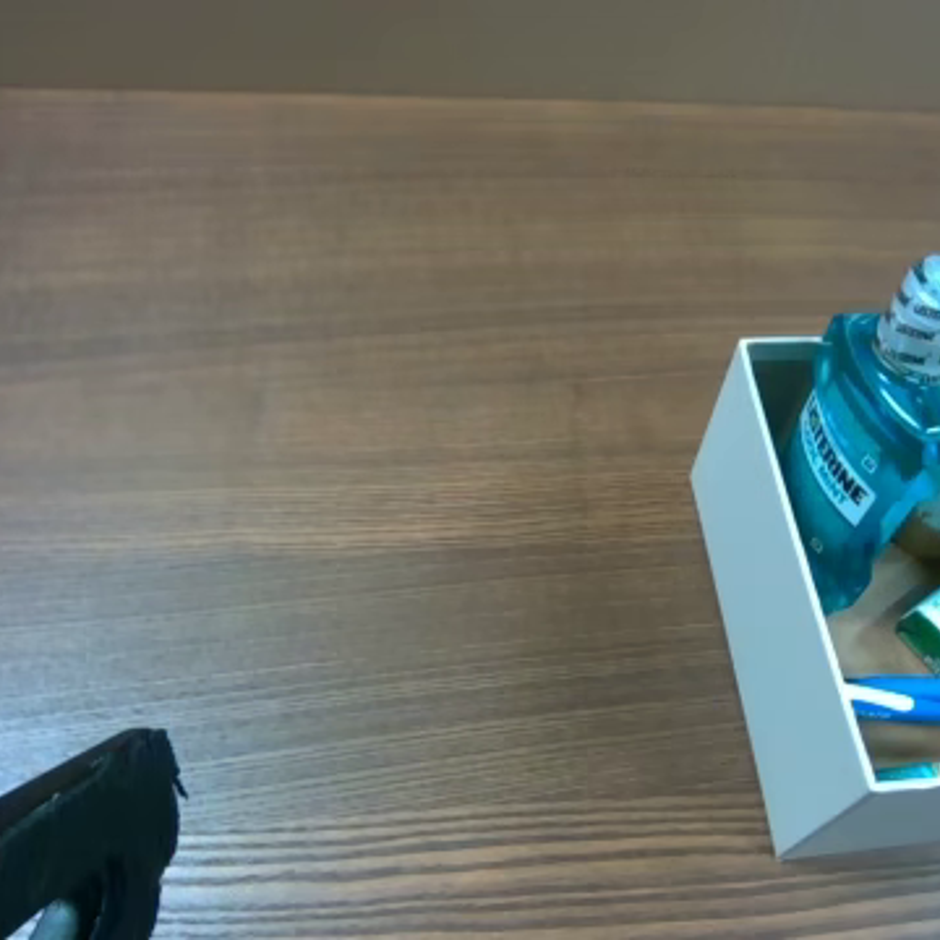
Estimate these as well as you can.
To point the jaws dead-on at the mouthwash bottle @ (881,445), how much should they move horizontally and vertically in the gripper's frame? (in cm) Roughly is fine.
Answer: 10 right, then 5 down
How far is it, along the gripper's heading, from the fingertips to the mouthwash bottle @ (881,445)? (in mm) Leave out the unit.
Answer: 206
